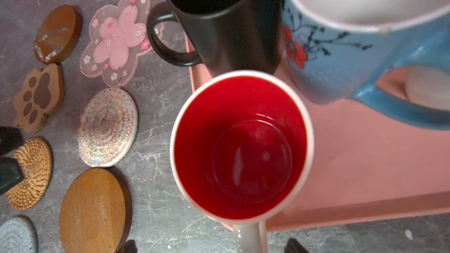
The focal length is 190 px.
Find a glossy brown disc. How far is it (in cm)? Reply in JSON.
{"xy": [58, 33], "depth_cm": 32.8}
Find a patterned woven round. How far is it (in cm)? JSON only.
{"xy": [107, 127], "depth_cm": 25.2}
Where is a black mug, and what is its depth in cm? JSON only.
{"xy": [227, 29], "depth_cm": 11.9}
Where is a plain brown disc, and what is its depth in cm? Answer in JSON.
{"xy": [93, 217], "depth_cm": 22.5}
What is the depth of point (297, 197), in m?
0.16
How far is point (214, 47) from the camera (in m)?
0.14
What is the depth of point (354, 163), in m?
0.15
